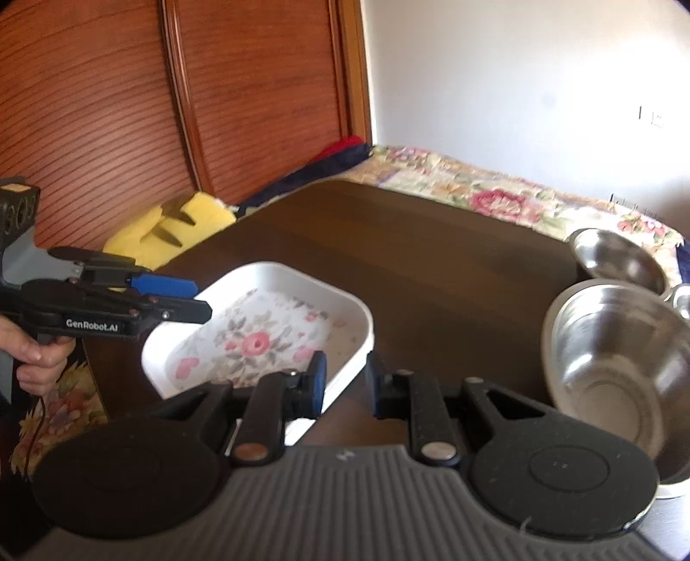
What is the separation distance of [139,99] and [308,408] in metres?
0.954

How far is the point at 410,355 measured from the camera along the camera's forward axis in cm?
25.0

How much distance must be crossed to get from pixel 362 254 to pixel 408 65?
81.59 inches

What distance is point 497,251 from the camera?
348mm

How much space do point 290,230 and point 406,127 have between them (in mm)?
2041

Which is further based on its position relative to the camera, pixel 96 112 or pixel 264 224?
pixel 96 112

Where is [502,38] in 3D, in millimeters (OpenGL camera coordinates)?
(920, 1459, -1302)

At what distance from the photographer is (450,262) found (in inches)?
13.39

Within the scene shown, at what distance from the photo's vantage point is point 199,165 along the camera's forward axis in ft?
2.787

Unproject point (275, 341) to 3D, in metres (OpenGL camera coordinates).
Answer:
(-0.055, -0.043, -0.242)

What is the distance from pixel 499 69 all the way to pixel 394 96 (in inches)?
31.63

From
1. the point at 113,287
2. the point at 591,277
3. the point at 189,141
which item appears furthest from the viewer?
the point at 189,141

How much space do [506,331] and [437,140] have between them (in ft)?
6.881

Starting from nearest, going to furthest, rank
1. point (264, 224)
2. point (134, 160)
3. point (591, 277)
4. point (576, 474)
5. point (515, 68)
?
point (576, 474)
point (591, 277)
point (264, 224)
point (134, 160)
point (515, 68)

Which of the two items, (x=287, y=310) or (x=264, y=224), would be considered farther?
(x=264, y=224)

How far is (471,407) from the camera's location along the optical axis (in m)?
0.075

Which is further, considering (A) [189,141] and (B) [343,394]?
(A) [189,141]

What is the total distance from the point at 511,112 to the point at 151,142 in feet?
6.236

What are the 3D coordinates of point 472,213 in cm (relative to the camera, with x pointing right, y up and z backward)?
(17.8, 10.2, -42.3)

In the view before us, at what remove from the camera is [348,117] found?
49.67 inches

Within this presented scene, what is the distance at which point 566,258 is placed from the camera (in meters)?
0.327

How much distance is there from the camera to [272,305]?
0.929ft

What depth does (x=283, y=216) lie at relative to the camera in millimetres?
465
